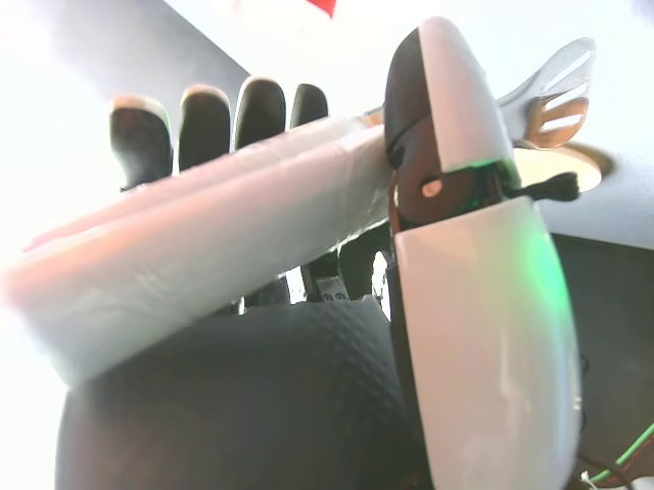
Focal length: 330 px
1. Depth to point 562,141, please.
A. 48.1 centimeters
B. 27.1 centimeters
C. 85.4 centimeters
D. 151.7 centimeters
B.
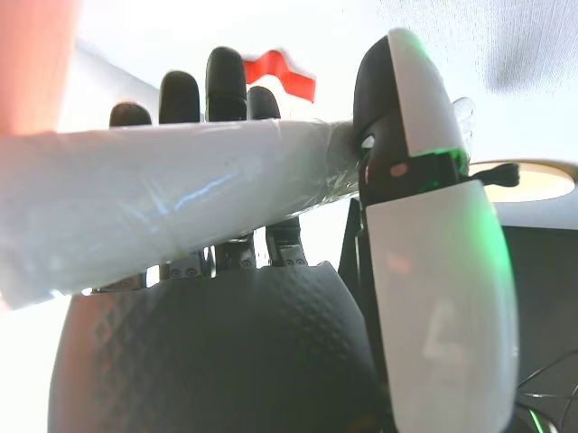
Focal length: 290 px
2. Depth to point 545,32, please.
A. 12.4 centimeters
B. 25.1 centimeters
A.
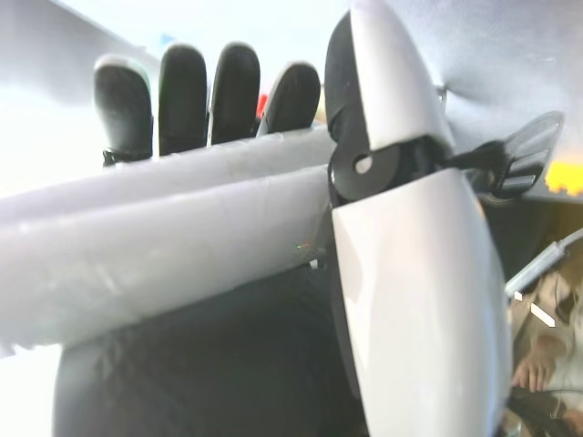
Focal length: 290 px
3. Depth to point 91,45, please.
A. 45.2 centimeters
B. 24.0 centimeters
B.
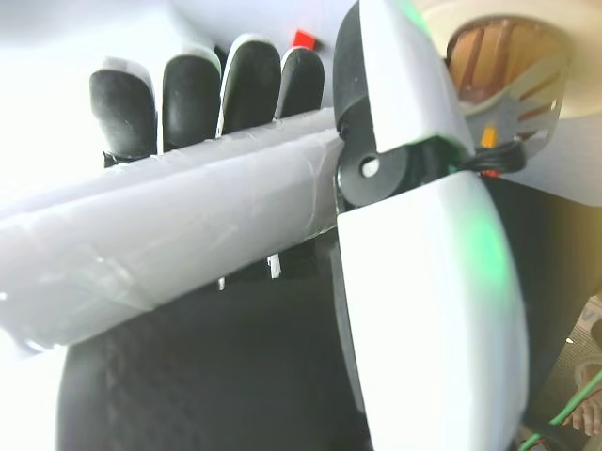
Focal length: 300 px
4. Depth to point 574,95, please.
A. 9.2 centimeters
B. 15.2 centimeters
B.
